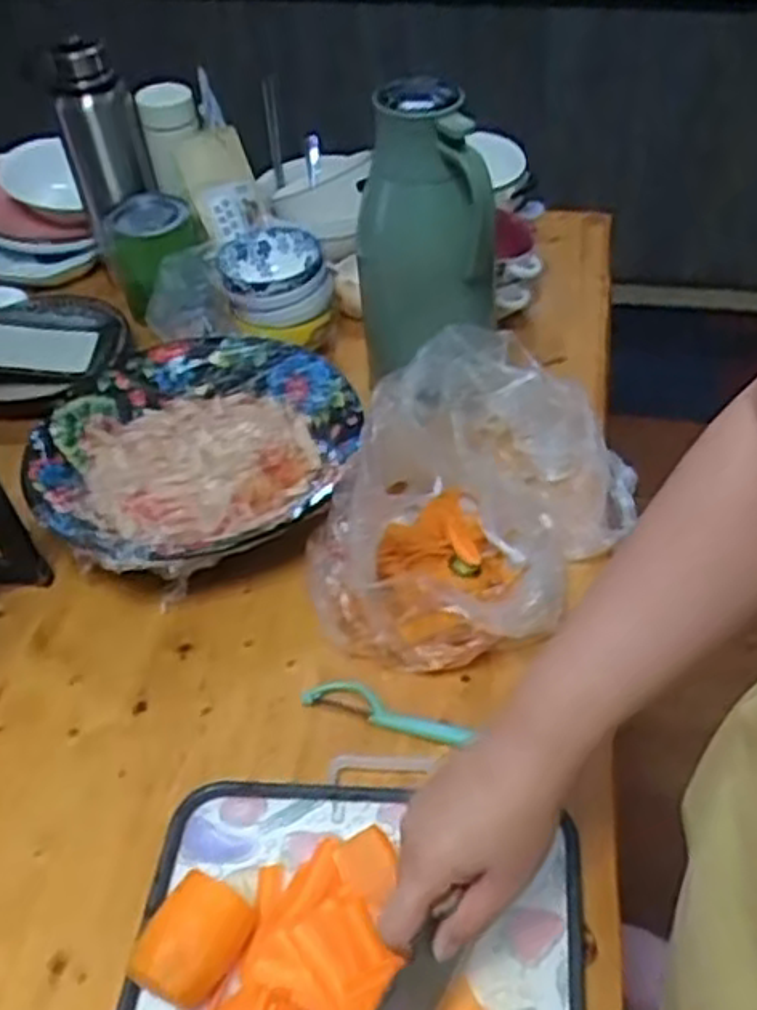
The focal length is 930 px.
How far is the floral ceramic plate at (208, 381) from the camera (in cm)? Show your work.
Edges: (39, 523), (342, 372)
True size ≈ 31.4 cm
Size in the image = sqrt((342 - 39)^2 + (523 - 372)^2) = 339 px
Depth = focal length * true size / size in the image = 930 * 31.4 / 339 = 86.1 cm
